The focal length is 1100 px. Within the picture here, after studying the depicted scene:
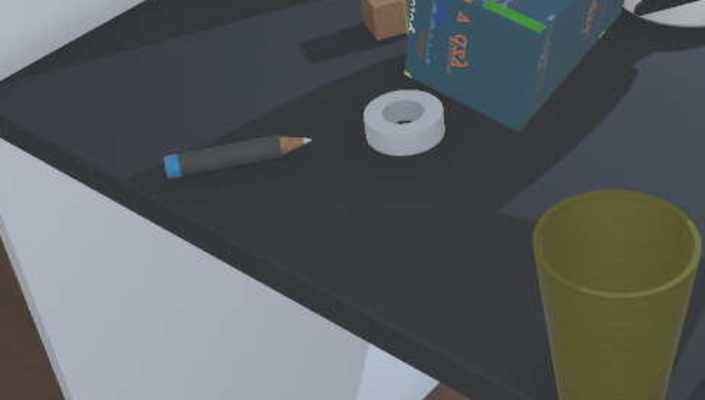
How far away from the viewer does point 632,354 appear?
549mm

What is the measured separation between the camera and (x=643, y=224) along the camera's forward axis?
1.912ft

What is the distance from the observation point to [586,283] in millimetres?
610

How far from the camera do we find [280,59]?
94.8cm

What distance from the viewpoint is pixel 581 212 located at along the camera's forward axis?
58.5 cm

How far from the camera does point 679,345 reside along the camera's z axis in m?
0.641

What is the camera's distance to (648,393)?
57.7cm

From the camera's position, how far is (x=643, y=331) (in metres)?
0.538

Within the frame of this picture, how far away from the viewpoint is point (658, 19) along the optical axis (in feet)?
3.007

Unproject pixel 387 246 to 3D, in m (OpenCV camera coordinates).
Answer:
(0.023, 0.031, 0.740)

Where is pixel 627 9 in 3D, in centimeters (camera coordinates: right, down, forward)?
(23.5, -16.2, 93.8)

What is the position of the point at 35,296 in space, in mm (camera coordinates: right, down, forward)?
(-314, 95, 1094)
